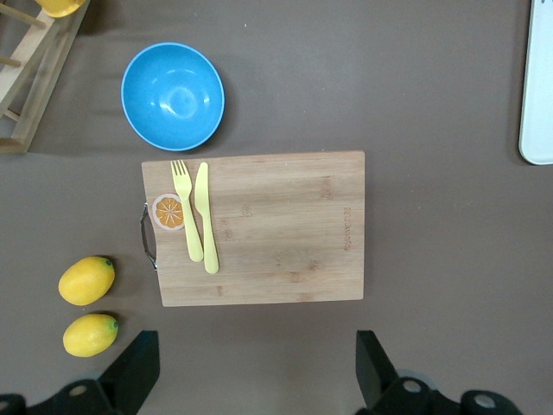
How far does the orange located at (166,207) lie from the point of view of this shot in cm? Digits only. 50.6
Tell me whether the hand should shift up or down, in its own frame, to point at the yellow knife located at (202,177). up
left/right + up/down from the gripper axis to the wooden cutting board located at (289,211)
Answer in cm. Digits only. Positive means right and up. 2.4, 3.2
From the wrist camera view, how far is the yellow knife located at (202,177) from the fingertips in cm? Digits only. 36.5
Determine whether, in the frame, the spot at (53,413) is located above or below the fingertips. Below.
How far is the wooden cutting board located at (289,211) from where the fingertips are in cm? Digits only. 35.0
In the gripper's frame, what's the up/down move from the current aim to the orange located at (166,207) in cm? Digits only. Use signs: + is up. 3.7
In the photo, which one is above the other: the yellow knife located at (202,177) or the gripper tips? The yellow knife located at (202,177).
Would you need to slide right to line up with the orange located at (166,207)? No.
